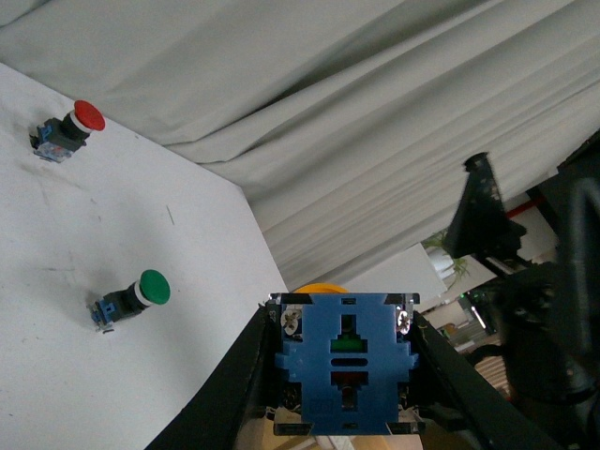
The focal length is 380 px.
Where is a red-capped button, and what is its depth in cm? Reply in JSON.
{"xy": [90, 117], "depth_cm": 41.1}
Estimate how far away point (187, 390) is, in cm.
44.2
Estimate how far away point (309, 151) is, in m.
0.91
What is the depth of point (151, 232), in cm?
54.0
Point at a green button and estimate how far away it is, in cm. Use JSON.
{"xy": [155, 288], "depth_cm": 36.9}
